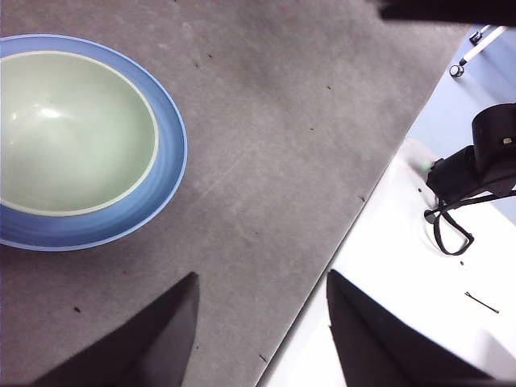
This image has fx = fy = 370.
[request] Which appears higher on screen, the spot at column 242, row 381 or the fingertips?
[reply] the fingertips
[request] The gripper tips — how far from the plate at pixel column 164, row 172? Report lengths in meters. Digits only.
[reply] 0.214
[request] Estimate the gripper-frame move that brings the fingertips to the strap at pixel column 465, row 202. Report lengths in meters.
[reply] right: 0.249, then down: 0.099, then forward: 0.320
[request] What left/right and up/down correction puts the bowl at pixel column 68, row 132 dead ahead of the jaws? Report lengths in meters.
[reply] left: 0.168, then up: 0.010
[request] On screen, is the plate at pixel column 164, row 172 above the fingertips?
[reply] yes
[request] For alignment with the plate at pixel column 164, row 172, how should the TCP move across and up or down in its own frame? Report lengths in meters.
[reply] left: 0.086, then down: 0.022
